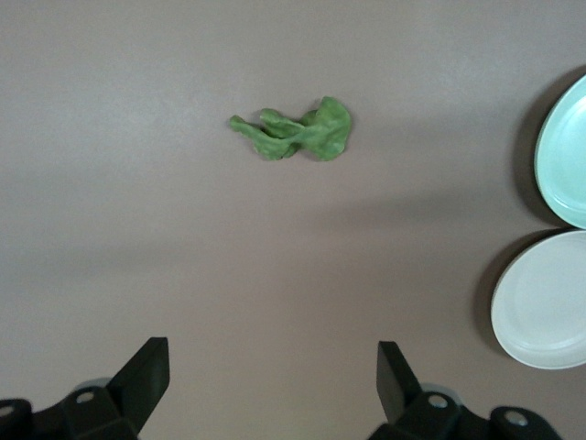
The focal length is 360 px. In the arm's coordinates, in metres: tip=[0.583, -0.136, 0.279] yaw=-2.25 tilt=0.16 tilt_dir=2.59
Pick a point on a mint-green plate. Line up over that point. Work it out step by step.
Mint-green plate: pixel (560, 153)
Where the gripper would land: (282, 219)
Offset right in the image ≈ 0.333 m
Offset up in the image ≈ 0.075 m
Image right, in the arm's axes = (cos(yaw), sin(yaw)) = (cos(-2.25), sin(-2.25)) = (-0.628, -0.778)
Image up, in the arm's axes = (-sin(yaw), cos(yaw)) = (0.778, -0.628)
Move = offset right * image right + offset up * image up = 0.333 * (-0.628, -0.778) + 0.075 * (0.778, -0.628) = (-0.151, -0.306) m
Target = tip + move = (0.583, -0.136) + (-0.151, -0.306) = (0.432, -0.442) m
Distance to move = sqrt((-0.151)^2 + (-0.306)^2) = 0.341 m
Lined up before the move (within 0.02 m)? 0.341 >= 0.02, so no
